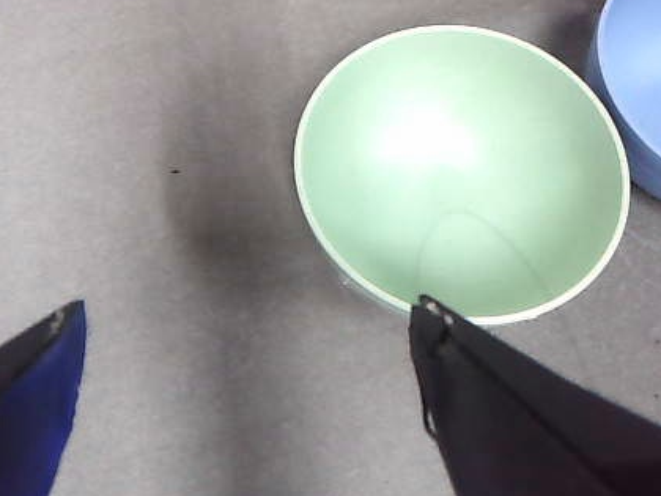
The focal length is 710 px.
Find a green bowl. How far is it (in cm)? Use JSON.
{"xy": [463, 169], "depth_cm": 39.9}
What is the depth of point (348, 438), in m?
0.36
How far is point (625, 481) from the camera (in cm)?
7.2
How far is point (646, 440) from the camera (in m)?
0.08
